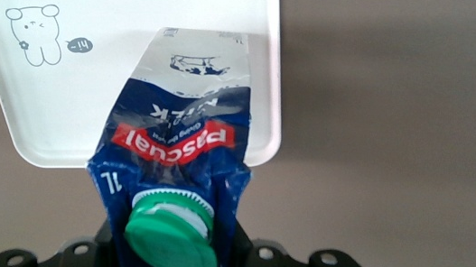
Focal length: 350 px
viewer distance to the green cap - 11.8 centimetres
